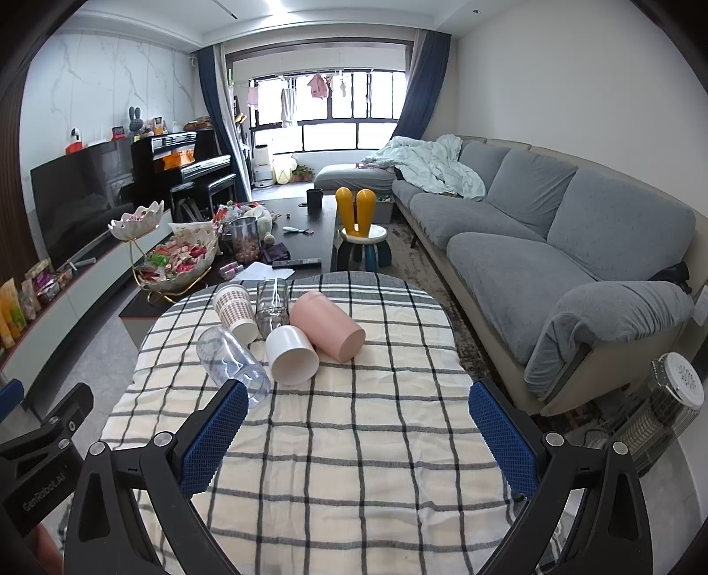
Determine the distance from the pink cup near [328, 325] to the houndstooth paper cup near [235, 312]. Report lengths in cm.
Close to 16.0 cm.
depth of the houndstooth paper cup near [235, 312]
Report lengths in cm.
Estimated at 41.0 cm.
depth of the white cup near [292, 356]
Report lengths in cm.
Roughly 34.0 cm.
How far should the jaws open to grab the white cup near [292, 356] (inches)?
My estimate is 2.4 in.
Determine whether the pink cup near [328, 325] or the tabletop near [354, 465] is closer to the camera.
The tabletop sits closer.
